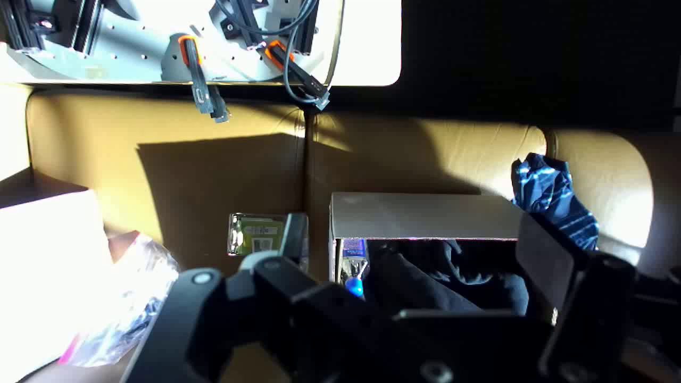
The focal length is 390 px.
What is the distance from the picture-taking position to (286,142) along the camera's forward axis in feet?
2.85

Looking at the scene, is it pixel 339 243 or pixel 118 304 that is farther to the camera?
pixel 118 304

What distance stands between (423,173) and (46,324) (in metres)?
0.81

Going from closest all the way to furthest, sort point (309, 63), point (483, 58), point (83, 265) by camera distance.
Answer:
point (309, 63) → point (83, 265) → point (483, 58)

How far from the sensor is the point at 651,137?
97.9 centimetres

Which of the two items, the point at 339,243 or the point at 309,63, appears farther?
the point at 339,243

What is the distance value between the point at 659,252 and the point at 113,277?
50.42 inches

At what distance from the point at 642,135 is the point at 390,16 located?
0.82 meters

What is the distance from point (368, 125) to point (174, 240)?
49.9cm

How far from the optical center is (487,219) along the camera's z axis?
726 millimetres

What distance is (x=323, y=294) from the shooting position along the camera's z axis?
0.311ft

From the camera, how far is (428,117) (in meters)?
0.92

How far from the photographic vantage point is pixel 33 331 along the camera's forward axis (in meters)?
0.71

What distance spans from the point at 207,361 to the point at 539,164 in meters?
0.98

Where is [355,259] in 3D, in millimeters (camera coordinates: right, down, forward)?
(24, 126, 731)

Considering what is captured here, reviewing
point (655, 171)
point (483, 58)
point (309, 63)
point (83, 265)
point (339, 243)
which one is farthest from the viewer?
point (483, 58)

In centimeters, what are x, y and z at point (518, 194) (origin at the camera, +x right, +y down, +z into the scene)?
(41.5, 0.4, 92.2)

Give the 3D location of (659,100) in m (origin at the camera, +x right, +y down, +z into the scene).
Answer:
(1.036, -0.301, 1.276)

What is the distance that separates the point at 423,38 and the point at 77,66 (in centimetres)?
91.3

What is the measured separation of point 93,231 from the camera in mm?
813

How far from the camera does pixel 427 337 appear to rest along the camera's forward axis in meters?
0.08

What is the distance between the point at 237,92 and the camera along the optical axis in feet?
2.97

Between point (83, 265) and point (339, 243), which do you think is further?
point (83, 265)
